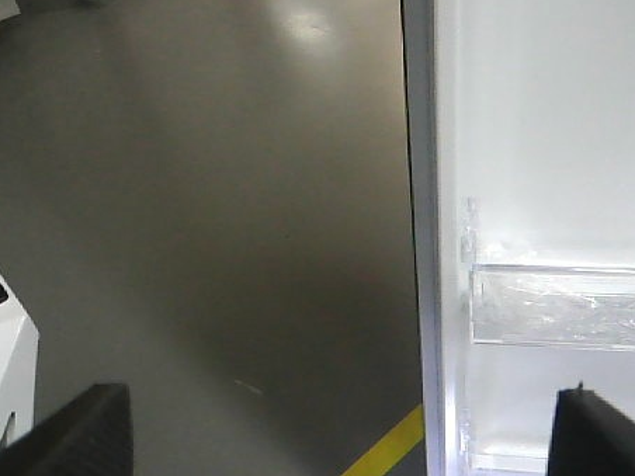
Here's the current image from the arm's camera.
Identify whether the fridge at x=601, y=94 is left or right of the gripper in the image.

right

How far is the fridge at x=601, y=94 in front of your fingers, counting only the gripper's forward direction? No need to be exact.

37cm

